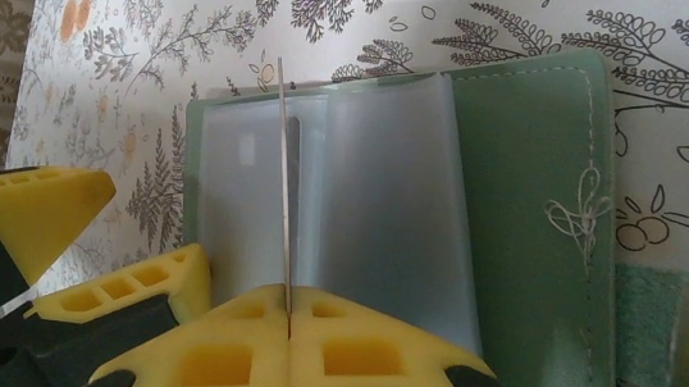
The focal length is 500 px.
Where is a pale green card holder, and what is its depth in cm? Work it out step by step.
Location: (533, 117)
Edges: (472, 255), (613, 236)
Size in pixels = sqrt((613 - 472)**2 + (255 - 236)**2) = 142 px
True size ~ 2.9 cm
Distance = focal length * true size / size in pixels = 500 * 2.9 / 142 = 10.2 cm
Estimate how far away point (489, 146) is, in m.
0.118
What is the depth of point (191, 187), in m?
0.208
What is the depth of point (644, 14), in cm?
9.8
